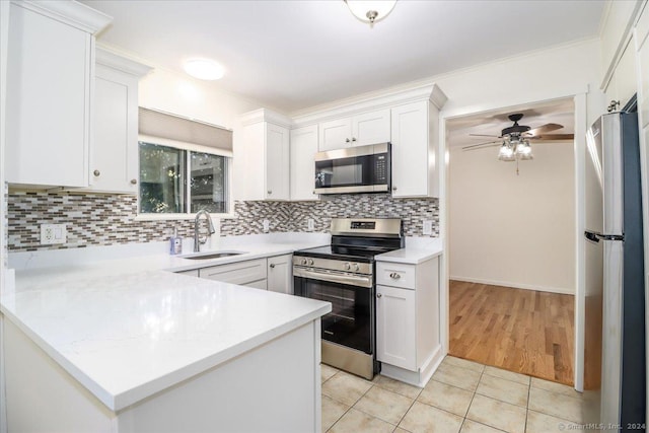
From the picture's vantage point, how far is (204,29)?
206 centimetres

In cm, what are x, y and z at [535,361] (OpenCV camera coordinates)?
(172, 118, 260)

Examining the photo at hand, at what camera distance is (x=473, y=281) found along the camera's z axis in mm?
5352

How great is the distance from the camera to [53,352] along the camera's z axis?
76 centimetres

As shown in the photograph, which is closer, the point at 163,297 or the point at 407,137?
the point at 163,297

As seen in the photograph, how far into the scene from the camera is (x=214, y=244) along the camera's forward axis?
2924 millimetres

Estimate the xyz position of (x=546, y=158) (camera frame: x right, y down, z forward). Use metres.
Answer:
(3.28, -0.86, 4.73)

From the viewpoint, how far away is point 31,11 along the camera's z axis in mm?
1443

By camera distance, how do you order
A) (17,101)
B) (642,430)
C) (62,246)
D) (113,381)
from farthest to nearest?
1. (62,246)
2. (17,101)
3. (642,430)
4. (113,381)

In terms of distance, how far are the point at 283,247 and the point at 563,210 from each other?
4197 millimetres

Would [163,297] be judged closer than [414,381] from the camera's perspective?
Yes

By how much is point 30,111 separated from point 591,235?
272 cm

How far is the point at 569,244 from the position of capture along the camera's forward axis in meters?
4.57

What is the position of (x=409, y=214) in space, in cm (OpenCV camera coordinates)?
(77, -2, 292)

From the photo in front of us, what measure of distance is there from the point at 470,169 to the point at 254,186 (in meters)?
3.88

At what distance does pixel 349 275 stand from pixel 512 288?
3741 mm

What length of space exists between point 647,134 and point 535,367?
2.06 metres

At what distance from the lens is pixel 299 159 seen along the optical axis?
10.8 ft

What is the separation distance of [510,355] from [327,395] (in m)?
1.65

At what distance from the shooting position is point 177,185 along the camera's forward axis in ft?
9.07

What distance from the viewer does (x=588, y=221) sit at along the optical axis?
177 centimetres

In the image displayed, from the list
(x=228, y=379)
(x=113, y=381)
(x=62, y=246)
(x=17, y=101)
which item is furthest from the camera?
(x=62, y=246)

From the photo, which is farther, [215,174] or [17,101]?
[215,174]
